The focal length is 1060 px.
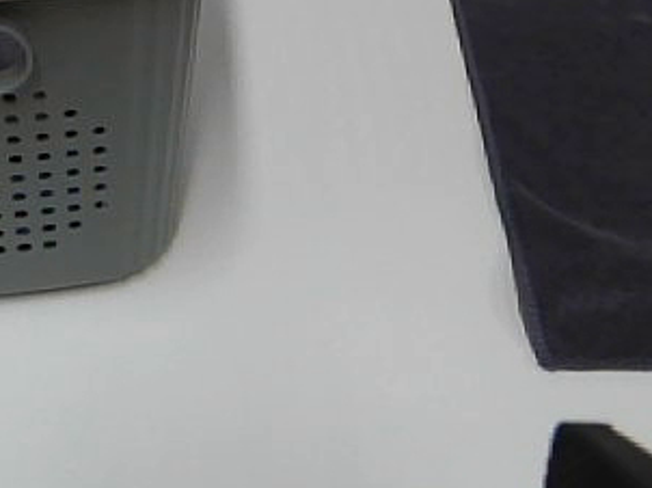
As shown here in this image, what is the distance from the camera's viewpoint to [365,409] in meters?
0.439

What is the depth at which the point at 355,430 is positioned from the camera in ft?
1.414

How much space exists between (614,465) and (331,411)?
12.98 inches

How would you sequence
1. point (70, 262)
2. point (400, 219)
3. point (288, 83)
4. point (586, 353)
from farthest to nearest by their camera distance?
point (288, 83)
point (400, 219)
point (586, 353)
point (70, 262)

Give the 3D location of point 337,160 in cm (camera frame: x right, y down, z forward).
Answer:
(0.6, -4.1, 53.3)

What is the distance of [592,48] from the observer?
2.026ft

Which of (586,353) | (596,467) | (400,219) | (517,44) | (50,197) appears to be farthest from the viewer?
(517,44)

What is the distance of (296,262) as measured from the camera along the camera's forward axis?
1.593ft

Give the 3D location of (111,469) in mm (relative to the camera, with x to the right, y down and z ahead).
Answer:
(-82, 86, 402)

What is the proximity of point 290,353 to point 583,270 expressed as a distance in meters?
0.144

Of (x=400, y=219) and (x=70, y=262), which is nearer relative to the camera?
(x=70, y=262)

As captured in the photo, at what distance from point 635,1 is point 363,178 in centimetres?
23.4

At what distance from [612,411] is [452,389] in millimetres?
65

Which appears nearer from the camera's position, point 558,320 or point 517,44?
point 558,320

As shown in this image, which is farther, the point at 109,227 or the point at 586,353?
the point at 586,353

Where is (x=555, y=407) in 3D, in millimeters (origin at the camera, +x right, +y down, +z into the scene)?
(93, 67, 454)

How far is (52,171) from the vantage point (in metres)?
0.386

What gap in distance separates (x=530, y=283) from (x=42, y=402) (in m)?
0.222

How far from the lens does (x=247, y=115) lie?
1.795 ft

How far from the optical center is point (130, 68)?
14.08 inches

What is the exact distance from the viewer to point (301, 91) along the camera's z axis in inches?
22.22

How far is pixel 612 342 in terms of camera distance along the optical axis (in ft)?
1.569

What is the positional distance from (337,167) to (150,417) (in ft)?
0.562
